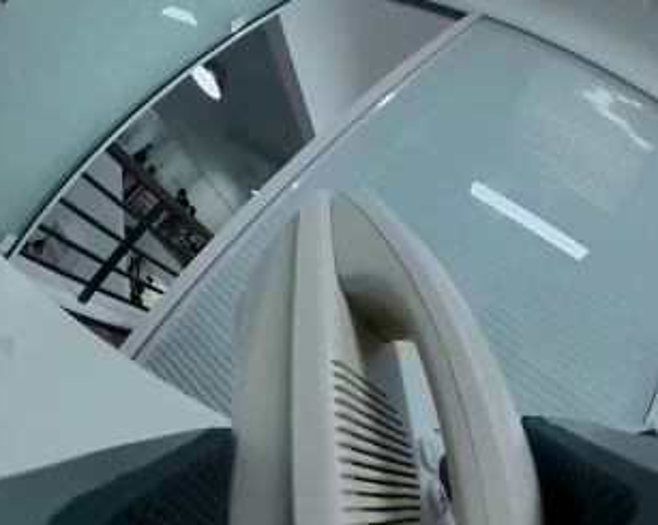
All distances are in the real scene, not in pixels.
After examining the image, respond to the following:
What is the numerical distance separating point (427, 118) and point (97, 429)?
0.938m

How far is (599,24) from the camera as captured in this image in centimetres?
83.4

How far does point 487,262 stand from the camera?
65.4cm

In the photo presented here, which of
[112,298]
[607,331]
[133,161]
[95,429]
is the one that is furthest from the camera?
[112,298]

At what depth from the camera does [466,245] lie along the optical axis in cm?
67.8

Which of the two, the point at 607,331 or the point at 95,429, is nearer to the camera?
the point at 95,429

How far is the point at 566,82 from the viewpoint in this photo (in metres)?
0.781

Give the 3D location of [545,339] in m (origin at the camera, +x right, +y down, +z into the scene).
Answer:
(0.442, 0.162, 0.568)

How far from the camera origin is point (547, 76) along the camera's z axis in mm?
805

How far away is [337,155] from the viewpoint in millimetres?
835

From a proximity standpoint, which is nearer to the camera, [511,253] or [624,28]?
[511,253]

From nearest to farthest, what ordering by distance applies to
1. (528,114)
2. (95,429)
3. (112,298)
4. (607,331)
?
(95,429) → (607,331) → (528,114) → (112,298)

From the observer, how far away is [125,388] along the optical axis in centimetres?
35.7

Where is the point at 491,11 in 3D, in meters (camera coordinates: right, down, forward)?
(0.584, -0.950, 0.933)

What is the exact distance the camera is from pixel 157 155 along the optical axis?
431.1 cm

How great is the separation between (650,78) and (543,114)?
53.8cm

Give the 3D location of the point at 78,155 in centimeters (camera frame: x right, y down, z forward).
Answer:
(-95.7, -39.8, 105.5)

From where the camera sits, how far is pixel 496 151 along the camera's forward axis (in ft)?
2.447

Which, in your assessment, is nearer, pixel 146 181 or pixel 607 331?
pixel 607 331

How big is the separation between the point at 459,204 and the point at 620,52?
0.965 metres

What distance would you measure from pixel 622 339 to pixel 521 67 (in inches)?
34.22

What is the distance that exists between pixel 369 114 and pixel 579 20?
0.996 metres

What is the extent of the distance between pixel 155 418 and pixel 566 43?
1.479 m
